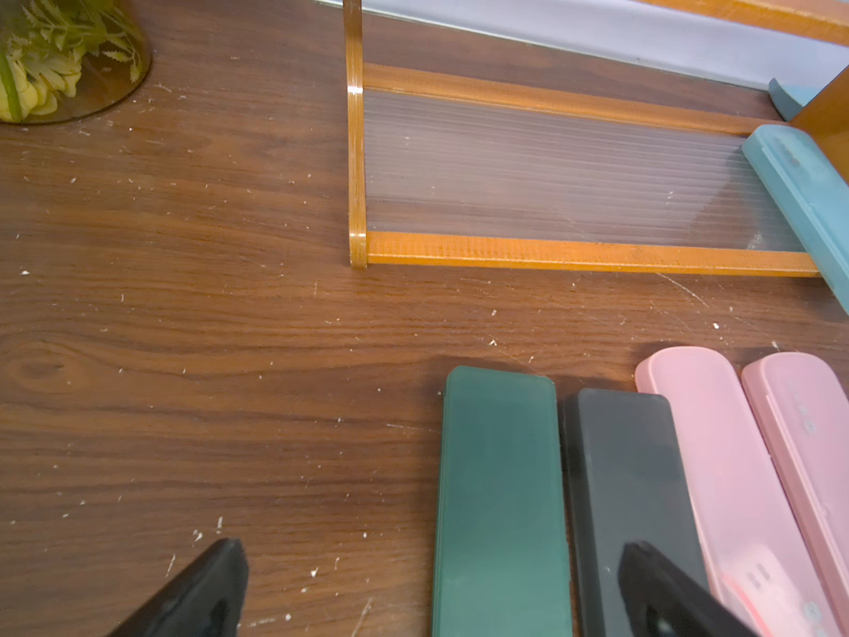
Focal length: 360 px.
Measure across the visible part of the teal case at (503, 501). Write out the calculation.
Actual size ≈ 7.1 cm
Endpoints: (438, 501), (563, 501)
Size in the image = 563 − 438 = 125 px
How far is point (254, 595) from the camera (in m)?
0.18
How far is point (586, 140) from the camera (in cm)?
35.1
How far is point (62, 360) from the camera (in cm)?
20.6
